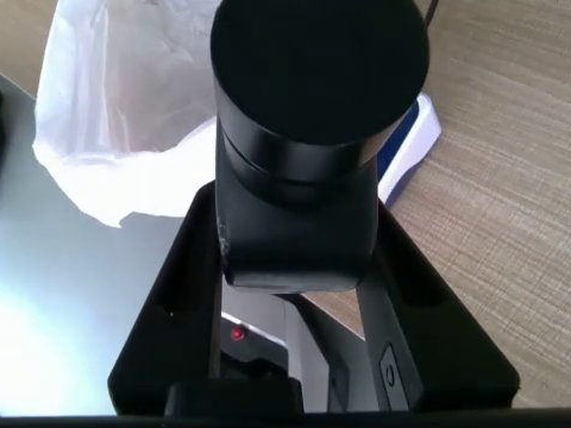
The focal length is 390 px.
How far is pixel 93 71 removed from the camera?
37.3 cm

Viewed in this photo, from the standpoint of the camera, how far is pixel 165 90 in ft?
1.270

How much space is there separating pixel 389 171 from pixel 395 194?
0.121 feet

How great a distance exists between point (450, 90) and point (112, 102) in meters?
0.308

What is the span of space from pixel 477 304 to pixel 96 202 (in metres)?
0.301

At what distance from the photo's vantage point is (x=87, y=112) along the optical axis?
0.368 m

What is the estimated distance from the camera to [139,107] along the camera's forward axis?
15.04 inches

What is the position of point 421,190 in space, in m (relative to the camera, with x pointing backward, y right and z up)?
(-0.300, 0.101, 0.018)

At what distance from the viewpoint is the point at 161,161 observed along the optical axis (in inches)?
11.63

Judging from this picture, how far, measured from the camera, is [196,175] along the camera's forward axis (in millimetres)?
298

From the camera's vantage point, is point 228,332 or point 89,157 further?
point 228,332

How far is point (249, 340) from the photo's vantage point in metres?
0.905

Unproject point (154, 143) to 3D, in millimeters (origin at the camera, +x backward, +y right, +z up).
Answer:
(-384, -134, 73)

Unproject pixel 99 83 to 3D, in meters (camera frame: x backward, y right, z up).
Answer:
(-0.375, -0.189, 0.133)

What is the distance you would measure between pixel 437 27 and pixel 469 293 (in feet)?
0.649

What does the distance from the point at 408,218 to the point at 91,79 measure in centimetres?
32.9

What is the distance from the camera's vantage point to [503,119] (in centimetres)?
27.9

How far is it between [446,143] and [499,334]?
139mm

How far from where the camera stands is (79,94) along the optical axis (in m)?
0.366

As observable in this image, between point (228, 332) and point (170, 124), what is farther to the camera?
point (228, 332)
